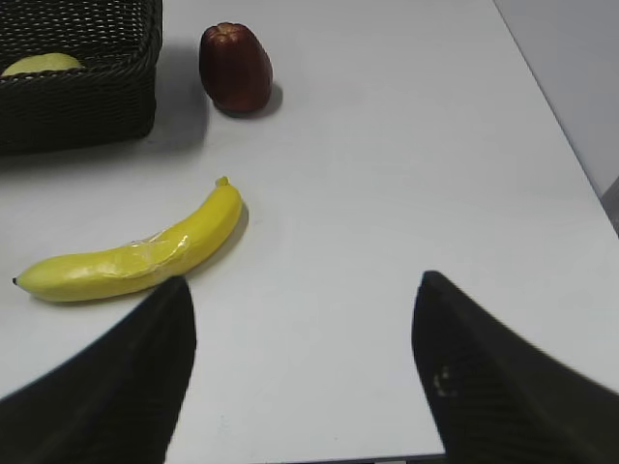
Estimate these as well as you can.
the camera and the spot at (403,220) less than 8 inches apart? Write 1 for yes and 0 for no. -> 0
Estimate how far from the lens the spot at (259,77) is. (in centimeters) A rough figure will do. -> About 49 centimeters.
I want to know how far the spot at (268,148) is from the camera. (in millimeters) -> That's 490 millimeters.
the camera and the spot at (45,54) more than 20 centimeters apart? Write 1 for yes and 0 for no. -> 1
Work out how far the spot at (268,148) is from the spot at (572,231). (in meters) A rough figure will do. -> Close to 0.29 meters.
